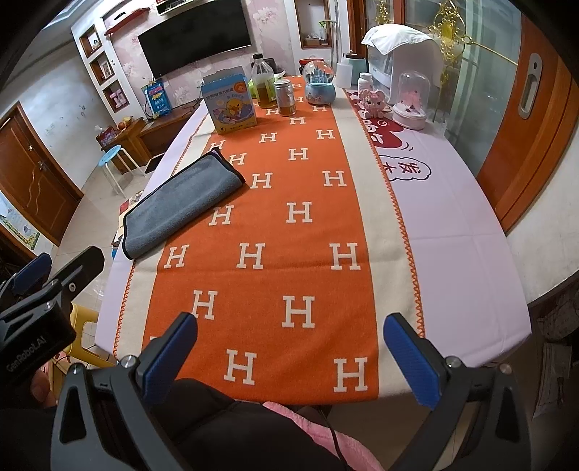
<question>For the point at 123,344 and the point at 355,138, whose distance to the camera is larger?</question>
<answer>The point at 355,138</answer>
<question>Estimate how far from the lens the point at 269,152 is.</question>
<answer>About 0.498 meters</answer>
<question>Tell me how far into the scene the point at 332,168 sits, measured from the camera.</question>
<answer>About 0.440 meters</answer>
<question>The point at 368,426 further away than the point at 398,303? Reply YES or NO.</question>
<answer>YES</answer>
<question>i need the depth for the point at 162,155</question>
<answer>About 2.045 meters</answer>
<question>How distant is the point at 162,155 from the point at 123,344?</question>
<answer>About 2.422 meters</answer>
